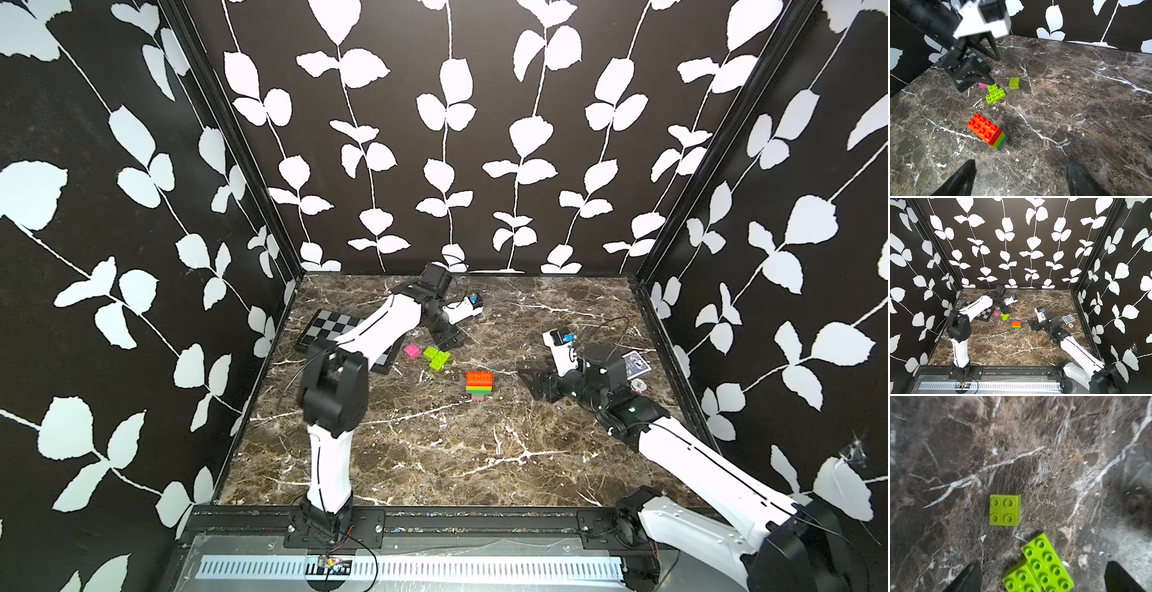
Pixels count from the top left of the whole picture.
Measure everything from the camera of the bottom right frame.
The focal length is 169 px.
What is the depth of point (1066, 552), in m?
0.20
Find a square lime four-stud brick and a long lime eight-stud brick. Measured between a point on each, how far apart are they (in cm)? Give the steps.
Square lime four-stud brick: at (1021, 583), depth ≈ 18.2 cm
Long lime eight-stud brick: at (1047, 565), depth ≈ 18.9 cm
Gap in the image plane ≈ 3.2 cm
Depth gap = 18.9 - 18.2 = 0.7 cm
Distance = √(gap in the image plane² + depth gap²) = √(3.2² + 0.7²) = 3.3 cm
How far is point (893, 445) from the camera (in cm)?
22.3
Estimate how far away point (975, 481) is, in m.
0.21
